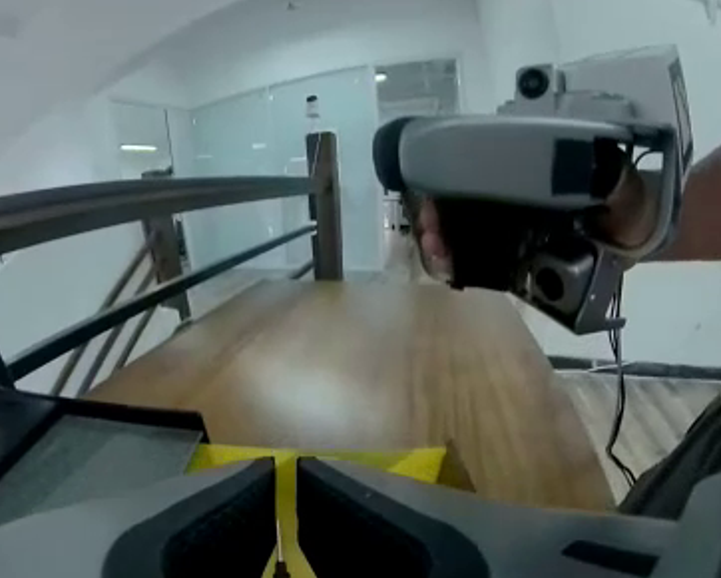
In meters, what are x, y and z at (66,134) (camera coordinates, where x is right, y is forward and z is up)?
(-3.579, 2.509, 2.137)

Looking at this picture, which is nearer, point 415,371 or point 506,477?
point 506,477

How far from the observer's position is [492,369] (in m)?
0.401

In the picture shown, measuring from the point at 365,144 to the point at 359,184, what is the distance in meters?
0.560

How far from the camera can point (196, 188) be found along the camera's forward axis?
61.2 cm

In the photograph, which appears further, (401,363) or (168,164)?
(168,164)

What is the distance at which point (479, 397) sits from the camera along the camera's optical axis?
349mm

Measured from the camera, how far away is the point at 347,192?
14.175ft

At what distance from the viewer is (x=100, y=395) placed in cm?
31.8

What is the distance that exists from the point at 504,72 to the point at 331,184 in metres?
2.703

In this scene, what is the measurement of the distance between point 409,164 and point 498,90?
422.8 cm

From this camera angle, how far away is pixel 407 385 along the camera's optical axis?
0.371 metres

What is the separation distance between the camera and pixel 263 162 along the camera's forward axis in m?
4.377

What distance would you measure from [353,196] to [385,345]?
411.1 cm

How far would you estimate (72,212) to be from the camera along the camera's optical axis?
323mm

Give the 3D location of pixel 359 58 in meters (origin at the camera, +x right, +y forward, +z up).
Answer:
(0.120, 3.703, 3.156)

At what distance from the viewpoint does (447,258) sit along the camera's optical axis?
0.476ft

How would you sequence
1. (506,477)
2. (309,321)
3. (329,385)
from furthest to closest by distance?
(309,321), (329,385), (506,477)

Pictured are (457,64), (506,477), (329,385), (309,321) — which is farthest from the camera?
(457,64)

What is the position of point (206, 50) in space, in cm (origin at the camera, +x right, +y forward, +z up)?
(-223.4, 377.9, 392.9)

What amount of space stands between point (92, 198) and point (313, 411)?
1.554ft

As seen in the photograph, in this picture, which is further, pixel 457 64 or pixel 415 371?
pixel 457 64

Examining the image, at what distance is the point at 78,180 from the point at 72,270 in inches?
64.58
